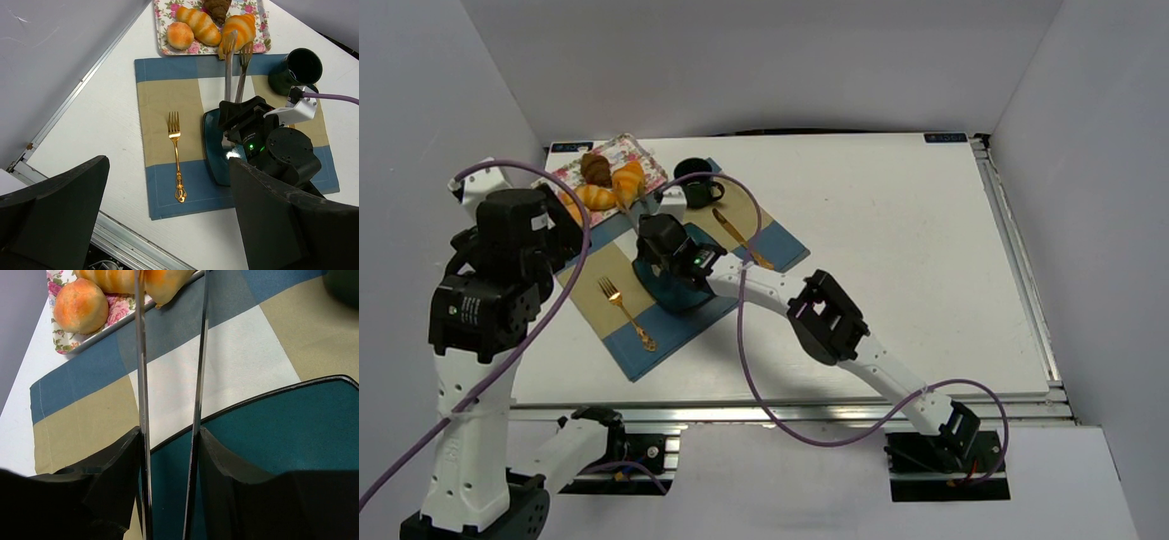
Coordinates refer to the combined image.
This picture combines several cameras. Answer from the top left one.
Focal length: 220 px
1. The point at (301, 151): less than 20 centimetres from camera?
Nope.
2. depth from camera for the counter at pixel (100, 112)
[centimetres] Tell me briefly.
49.8 centimetres, roughly.
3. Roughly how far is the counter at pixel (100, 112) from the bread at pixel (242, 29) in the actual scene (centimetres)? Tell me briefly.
My estimate is 38.7 centimetres.
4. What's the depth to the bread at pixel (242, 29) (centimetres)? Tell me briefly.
I'd say 52.3 centimetres.
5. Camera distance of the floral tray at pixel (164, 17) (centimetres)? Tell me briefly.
About 55.6 centimetres from the camera.
